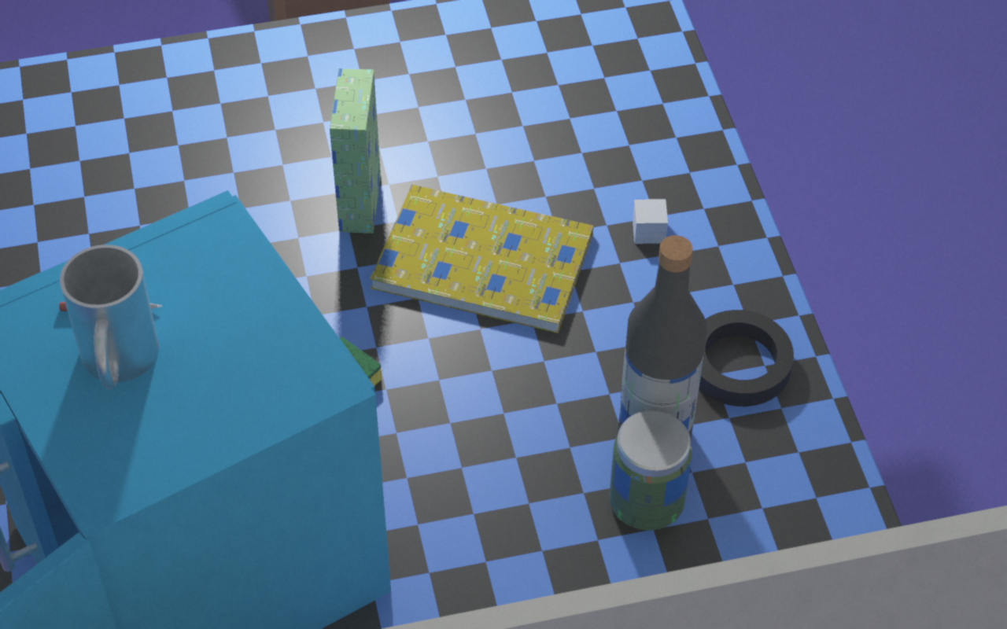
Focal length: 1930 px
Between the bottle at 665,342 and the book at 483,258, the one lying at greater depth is the book.
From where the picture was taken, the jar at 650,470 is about 183 centimetres away.
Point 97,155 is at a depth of 223 centimetres.
